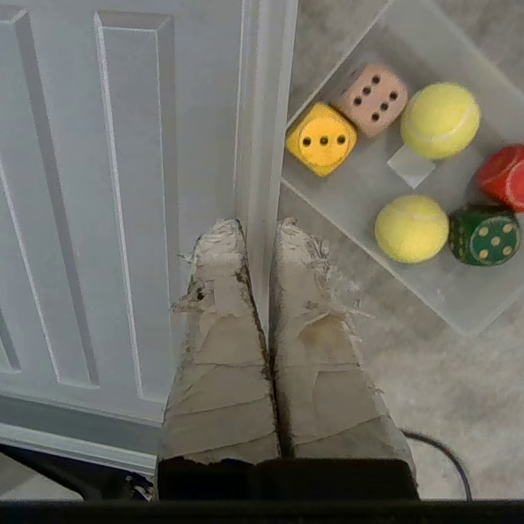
- The balls at pixel (439, 120) less wide than 1 inch? Write 1 for yes and 0 for no.
- 0
- Roughly how far is the dark green die at pixel (484, 235) from the dice at pixel (322, 139) in the actual scene?
- 7 inches
- how far the red die at pixel (517, 176) from the balls at pixel (439, 120)
- 4 inches
